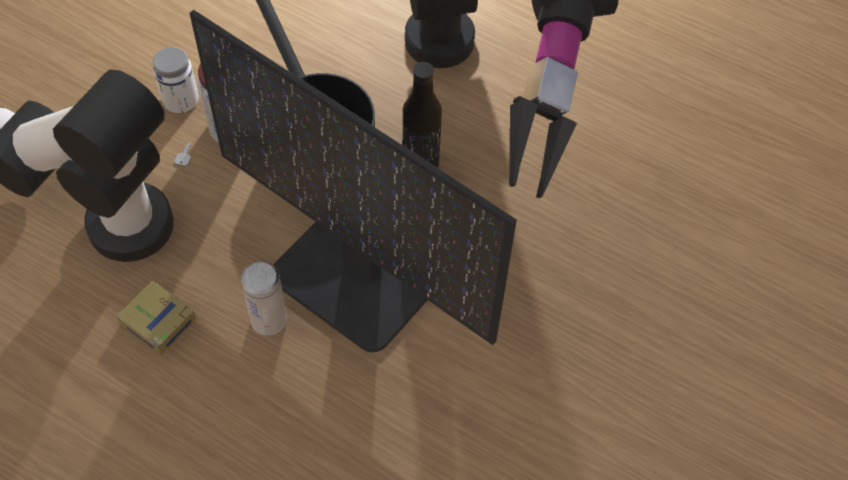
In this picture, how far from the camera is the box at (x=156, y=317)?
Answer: That's 1.64 m.
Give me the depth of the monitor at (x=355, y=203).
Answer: Roughly 1.51 m.
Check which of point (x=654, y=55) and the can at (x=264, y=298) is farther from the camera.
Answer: point (x=654, y=55)
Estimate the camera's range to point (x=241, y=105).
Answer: Depth: 1.53 m.
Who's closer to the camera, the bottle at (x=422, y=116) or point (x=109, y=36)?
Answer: The bottle at (x=422, y=116) is nearer.
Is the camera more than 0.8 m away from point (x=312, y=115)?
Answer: Yes.
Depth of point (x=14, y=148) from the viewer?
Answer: Point (x=14, y=148) sits about 1.65 m away.
